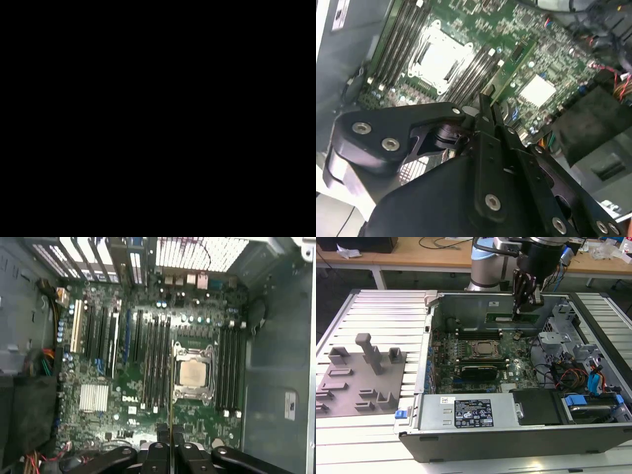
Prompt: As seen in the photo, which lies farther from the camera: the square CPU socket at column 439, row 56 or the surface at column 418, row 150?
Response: the square CPU socket at column 439, row 56

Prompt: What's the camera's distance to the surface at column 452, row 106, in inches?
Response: 4.6 inches

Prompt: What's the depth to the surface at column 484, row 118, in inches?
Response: 4.8 inches

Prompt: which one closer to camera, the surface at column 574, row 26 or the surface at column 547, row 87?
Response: the surface at column 574, row 26

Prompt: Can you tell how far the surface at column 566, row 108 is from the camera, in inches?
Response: 13.1 inches

